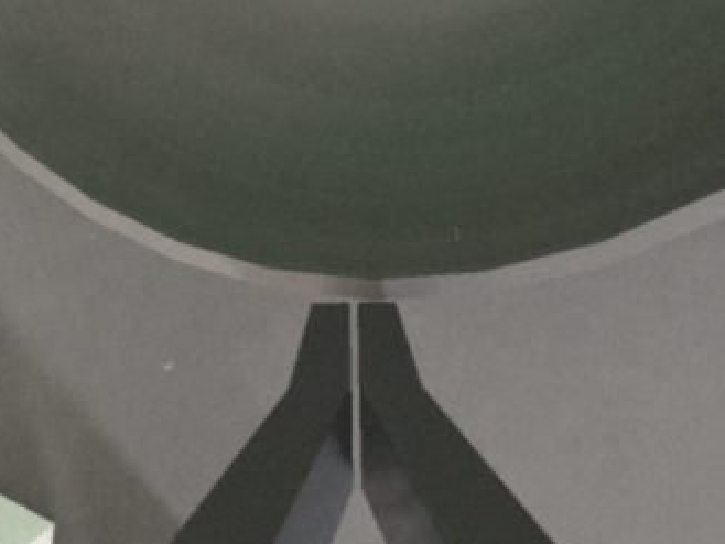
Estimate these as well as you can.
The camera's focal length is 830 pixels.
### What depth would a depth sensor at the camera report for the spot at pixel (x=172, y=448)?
7.8 inches

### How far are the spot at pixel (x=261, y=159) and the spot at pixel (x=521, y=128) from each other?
1.6 inches

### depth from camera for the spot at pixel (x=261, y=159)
5.3 inches

